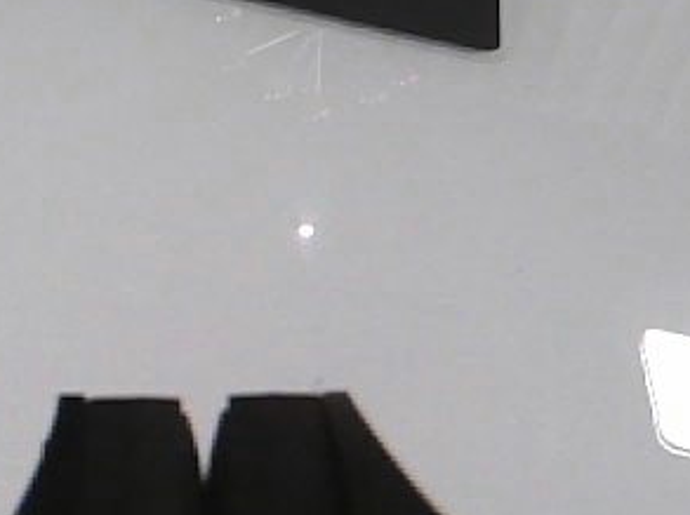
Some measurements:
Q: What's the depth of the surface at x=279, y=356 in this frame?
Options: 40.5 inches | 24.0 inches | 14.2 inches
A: 14.2 inches
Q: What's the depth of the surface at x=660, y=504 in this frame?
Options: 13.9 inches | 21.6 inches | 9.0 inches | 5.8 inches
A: 13.9 inches
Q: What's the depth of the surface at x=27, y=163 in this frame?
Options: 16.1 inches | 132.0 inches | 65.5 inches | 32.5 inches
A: 16.1 inches
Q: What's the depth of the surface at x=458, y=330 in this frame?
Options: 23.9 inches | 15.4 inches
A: 15.4 inches
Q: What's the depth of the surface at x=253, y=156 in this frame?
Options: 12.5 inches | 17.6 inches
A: 17.6 inches
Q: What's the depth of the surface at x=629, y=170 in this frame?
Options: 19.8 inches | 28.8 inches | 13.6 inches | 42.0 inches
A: 19.8 inches
